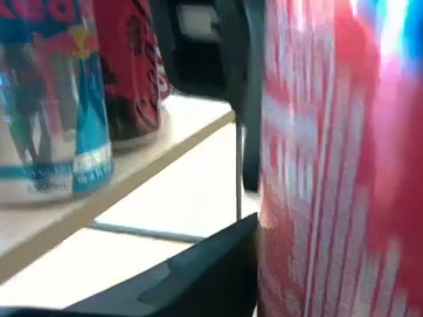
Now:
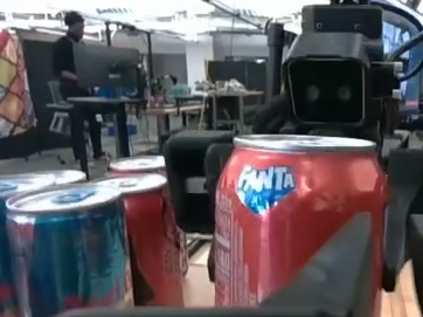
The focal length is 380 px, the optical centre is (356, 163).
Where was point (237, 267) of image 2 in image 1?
moved
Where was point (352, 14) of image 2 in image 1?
out of view
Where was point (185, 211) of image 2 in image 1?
moved
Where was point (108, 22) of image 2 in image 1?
out of view
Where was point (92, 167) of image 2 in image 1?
hidden
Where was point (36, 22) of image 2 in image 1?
out of view
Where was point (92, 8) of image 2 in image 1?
out of view
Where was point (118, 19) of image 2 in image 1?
out of view
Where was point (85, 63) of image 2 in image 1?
out of view
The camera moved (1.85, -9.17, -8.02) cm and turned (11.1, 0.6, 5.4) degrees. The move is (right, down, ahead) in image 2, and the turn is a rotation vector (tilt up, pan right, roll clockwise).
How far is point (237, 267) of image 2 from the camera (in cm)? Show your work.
In image 1: it moved, so can't triangulate
Estimated depth ≈ 12.2 cm
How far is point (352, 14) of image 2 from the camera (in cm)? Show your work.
In image 1: out of view, so can't triangulate
Estimated depth ≈ 26.2 cm
